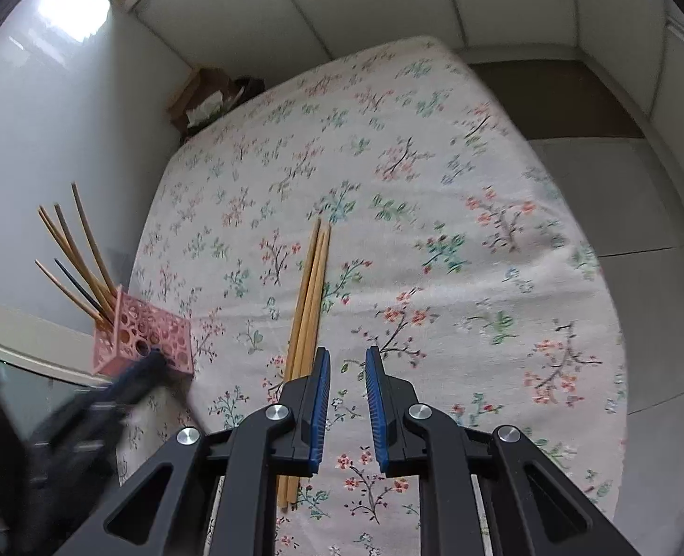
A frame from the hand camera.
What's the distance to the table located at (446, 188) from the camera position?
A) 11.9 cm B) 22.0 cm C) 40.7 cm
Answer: B)
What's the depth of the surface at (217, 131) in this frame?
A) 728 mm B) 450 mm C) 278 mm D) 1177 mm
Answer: B)
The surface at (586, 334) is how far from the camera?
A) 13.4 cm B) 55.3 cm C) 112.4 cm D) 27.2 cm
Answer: A)
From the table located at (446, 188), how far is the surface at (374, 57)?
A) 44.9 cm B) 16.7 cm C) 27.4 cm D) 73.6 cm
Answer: C)
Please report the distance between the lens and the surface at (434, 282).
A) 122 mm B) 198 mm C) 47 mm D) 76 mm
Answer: B)
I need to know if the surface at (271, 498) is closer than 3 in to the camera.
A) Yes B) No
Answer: A)
